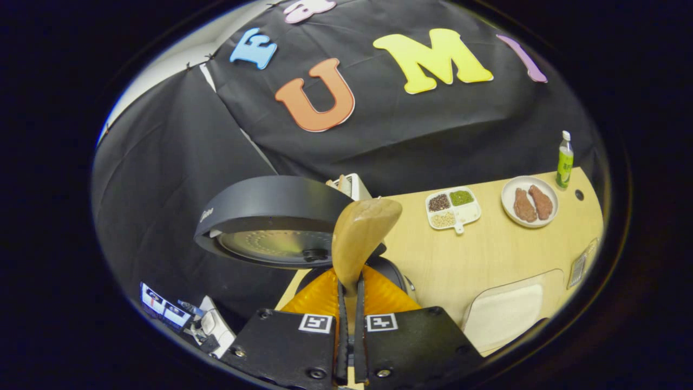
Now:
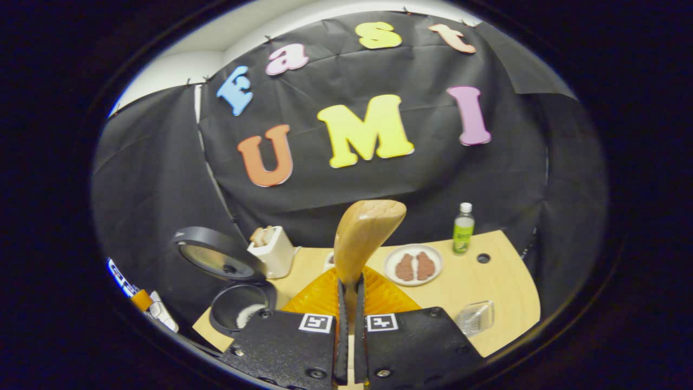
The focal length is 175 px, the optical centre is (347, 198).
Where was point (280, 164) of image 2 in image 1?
[337, 100]
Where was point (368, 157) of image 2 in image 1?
[449, 81]
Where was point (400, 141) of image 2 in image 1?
[477, 68]
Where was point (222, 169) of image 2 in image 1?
[260, 128]
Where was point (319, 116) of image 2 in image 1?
[375, 44]
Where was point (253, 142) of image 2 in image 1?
[294, 85]
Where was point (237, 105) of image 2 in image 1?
[261, 60]
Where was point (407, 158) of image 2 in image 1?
[489, 84]
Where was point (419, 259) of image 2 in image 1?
[532, 194]
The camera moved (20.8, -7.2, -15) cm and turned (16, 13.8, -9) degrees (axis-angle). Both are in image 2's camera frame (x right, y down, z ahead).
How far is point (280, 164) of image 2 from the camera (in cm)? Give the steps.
Same point in image 1: (337, 100)
Lens distortion: too large to triangulate
Estimated depth ≈ 82.3 cm
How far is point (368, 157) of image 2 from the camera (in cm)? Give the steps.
Same point in image 1: (449, 81)
Lens distortion: too large to triangulate
Estimated depth ≈ 75.1 cm
